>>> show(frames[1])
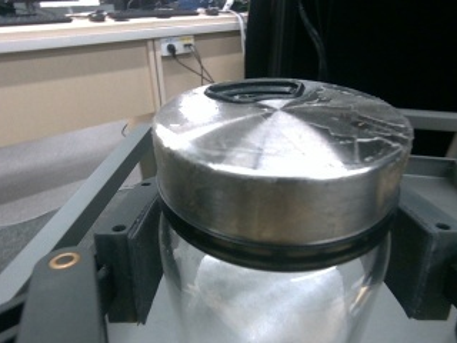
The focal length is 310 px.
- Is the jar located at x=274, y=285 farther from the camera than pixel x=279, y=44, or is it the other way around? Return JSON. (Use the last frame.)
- {"result": "pixel x=279, y=44"}
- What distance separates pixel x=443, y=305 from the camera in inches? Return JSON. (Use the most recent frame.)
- {"result_in": 3}
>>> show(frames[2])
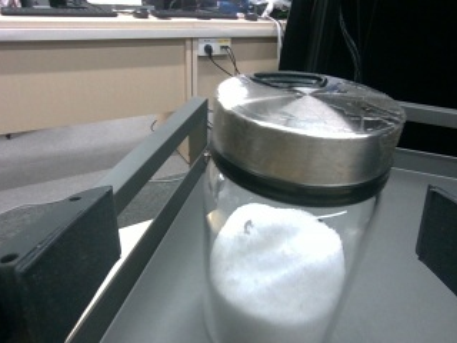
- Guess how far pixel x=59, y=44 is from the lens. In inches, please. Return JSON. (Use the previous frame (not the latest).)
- {"result_in": 51}
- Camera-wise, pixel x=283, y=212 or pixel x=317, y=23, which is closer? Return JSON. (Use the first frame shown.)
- {"result": "pixel x=283, y=212"}
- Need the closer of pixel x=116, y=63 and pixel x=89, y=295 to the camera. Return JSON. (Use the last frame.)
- {"result": "pixel x=89, y=295"}
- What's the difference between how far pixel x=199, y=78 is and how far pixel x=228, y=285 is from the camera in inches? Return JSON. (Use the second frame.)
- {"result_in": 58}
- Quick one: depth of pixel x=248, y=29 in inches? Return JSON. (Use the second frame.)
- {"result_in": 62}
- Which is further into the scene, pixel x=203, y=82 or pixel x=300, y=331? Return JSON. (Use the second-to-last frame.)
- {"result": "pixel x=203, y=82"}
